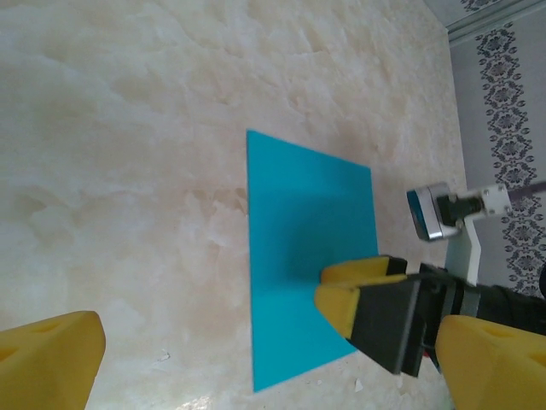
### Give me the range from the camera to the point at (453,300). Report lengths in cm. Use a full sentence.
Seen from the camera, the point at (453,300) lies at a depth of 20.5 centimetres.

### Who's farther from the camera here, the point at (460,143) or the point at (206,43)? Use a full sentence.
Comparing the point at (460,143) with the point at (206,43), the object at greater depth is the point at (460,143).

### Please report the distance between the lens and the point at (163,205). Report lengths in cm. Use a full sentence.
The point at (163,205) sits 20.7 centimetres from the camera.

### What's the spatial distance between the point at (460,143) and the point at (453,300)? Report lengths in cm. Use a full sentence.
The straight-line distance between the point at (460,143) and the point at (453,300) is 58.9 centimetres.

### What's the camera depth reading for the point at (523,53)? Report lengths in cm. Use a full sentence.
In camera coordinates, the point at (523,53) has a depth of 70.0 centimetres.

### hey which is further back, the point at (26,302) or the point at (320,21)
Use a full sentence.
In terms of distance to the camera, between the point at (26,302) and the point at (320,21) the larger belongs to the point at (320,21).

